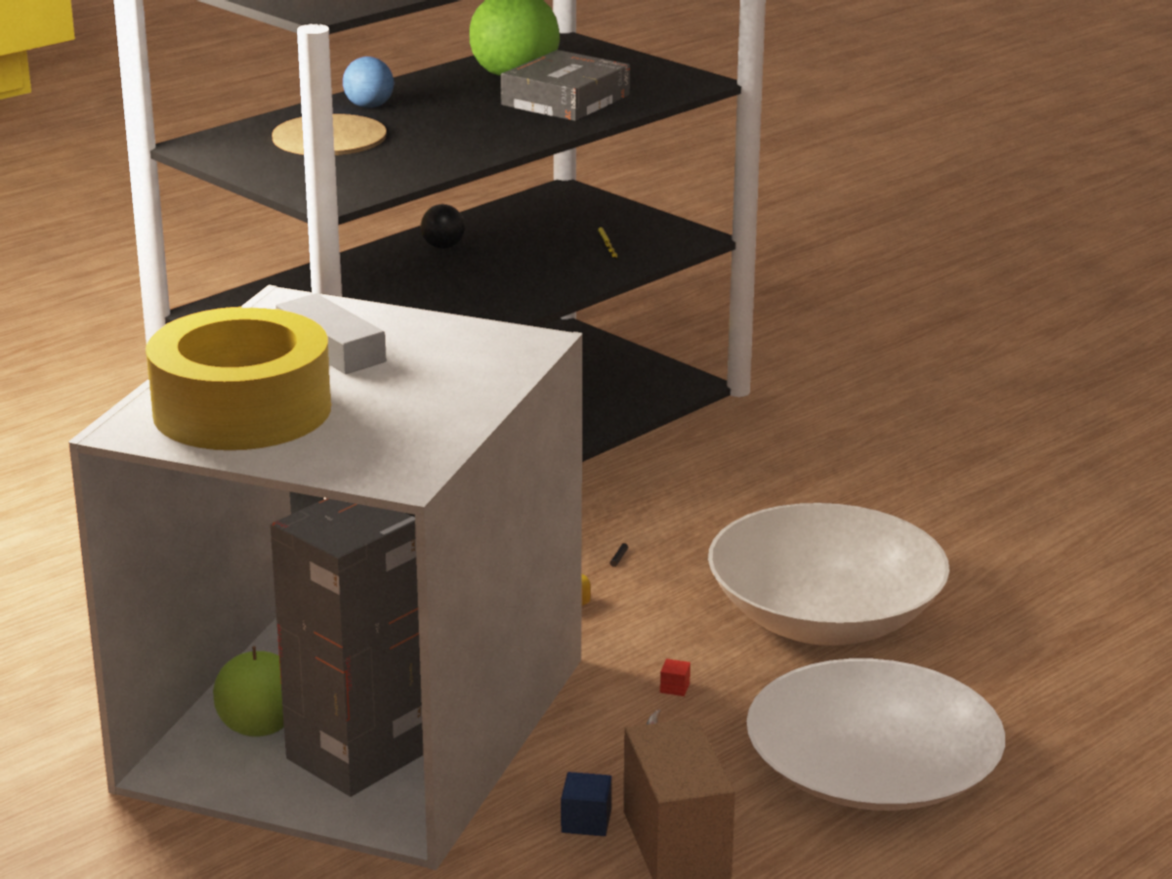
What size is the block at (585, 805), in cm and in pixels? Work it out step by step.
Physical size ≈ 4.0 cm
Opposite edges: (583, 834), (588, 774)
Size in pixels = √((588 − 583)² + (834 − 774)²) = 60 px
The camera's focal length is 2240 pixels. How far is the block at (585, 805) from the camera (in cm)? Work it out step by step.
Distance = focal length × physical size / size in pixels = 2240 × 4.0 / 60 = 149.3 cm
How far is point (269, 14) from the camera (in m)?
1.629
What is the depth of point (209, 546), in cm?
159.7
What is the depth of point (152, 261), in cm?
184.2
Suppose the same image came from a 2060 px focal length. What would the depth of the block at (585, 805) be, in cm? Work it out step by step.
Distance = focal length × physical size / size in pixels = 2060 × 4.0 / 60 = 137.3 cm
